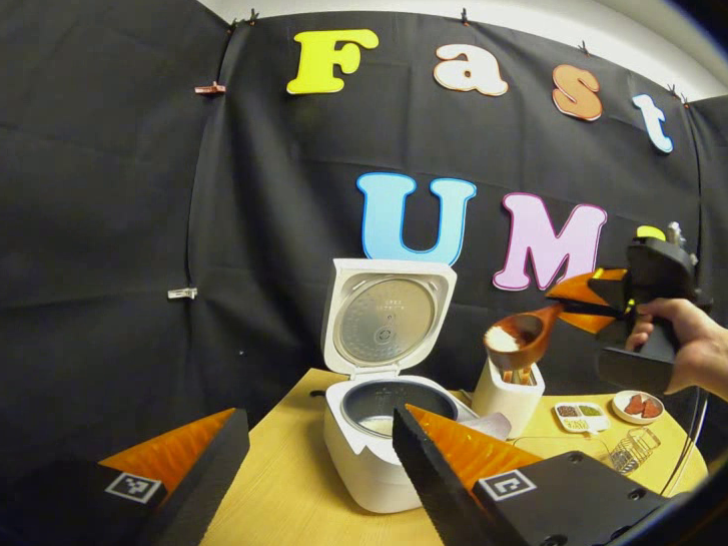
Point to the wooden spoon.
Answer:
(517, 339)

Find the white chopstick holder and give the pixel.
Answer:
(507,393)

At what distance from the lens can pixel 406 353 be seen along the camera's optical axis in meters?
0.629

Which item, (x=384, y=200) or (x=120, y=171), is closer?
(x=120, y=171)

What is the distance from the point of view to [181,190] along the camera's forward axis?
2.626ft

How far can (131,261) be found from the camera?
0.652 metres

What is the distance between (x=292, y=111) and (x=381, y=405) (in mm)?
935

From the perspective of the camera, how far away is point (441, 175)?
0.851m

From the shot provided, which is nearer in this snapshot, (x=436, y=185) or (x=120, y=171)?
(x=120, y=171)

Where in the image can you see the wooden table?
(291, 531)

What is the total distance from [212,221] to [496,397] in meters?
0.934

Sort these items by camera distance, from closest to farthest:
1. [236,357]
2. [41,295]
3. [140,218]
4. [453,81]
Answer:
[41,295] < [140,218] < [453,81] < [236,357]

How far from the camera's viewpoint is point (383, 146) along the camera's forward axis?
85.2 cm

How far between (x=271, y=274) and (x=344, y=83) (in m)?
0.713

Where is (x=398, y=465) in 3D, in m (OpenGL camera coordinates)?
(0.052, -0.264, -0.324)

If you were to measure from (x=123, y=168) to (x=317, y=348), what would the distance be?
0.789 metres

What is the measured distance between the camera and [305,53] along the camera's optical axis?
2.685 ft

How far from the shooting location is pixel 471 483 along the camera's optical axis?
77mm

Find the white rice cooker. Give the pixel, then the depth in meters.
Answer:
(372, 476), 0.343 meters

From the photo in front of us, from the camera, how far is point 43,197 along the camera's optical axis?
0.373 meters

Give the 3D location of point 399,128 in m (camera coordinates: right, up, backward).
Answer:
(0.116, 0.470, -0.842)
